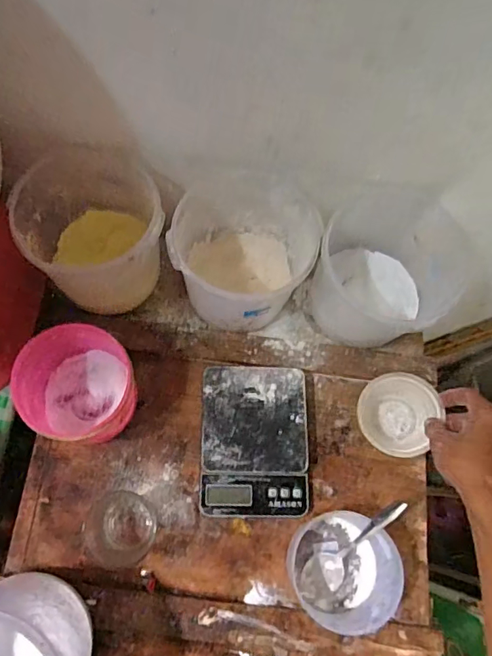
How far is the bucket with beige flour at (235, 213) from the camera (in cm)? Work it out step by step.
Opposite edges: (244, 171), (244, 331)
Physical span ≈ 19.6 cm
Span in pixels = 331 - 171 = 160 px
Focal length ≈ 480 px
Distance from the camera = focal length * physical span / span in pixels = 480 * 19.6 / 160 = 58.8 cm
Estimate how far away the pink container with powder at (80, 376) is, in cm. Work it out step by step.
Opposite edges: (9, 383), (136, 383)
Physical span ≈ 14.7 cm
Span in pixels = 136 - 9 = 127 px
Distance from the camera = focal length * physical span / span in pixels = 480 * 14.7 / 127 = 55.6 cm
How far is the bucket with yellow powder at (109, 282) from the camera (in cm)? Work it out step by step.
Opposite edges: (89, 144), (89, 312)
Physical span ≈ 20.4 cm
Span in pixels = 312 - 144 = 168 px
Distance from the camera = focal length * physical span / span in pixels = 480 * 20.4 / 168 = 58.3 cm
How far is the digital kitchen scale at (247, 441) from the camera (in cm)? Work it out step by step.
Opposite edges: (254, 366), (254, 517)
Physical span ≈ 18.3 cm
Span in pixels = 517 - 366 = 151 px
Distance from the camera = focal length * physical span / span in pixels = 480 * 18.3 / 151 = 58.2 cm
